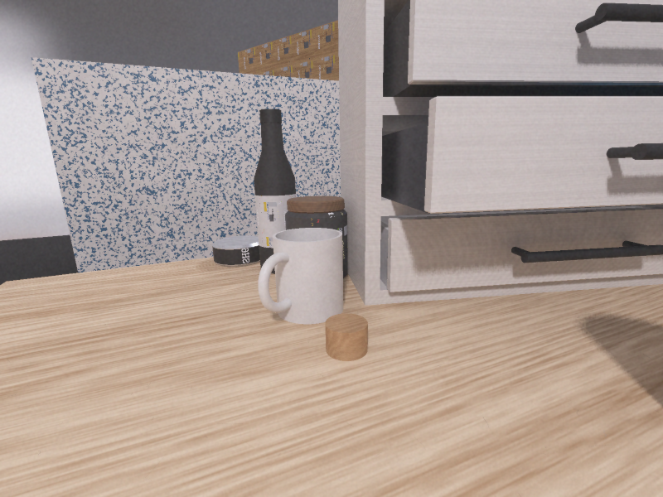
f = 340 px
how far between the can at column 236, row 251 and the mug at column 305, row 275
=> 235 mm
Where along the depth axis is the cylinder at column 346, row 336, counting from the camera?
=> 269 mm
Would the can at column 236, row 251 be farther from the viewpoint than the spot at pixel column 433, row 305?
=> Yes
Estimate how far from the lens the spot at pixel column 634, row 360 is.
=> 267 mm
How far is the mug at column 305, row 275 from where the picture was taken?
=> 327 mm
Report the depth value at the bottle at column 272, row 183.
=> 465 mm
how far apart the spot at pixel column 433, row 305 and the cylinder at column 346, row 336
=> 149 mm
